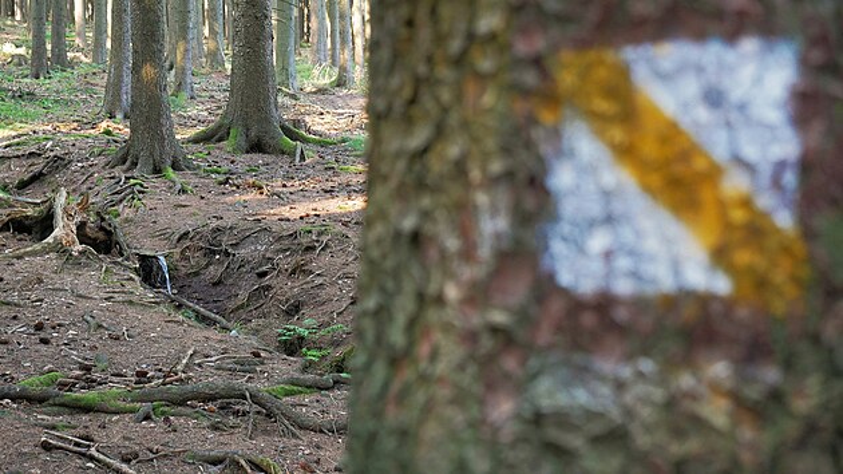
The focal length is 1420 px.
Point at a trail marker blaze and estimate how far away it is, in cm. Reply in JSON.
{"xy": [677, 172], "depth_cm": 57.4}
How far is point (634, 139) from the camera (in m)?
0.576
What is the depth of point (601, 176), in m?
0.576
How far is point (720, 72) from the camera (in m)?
0.574
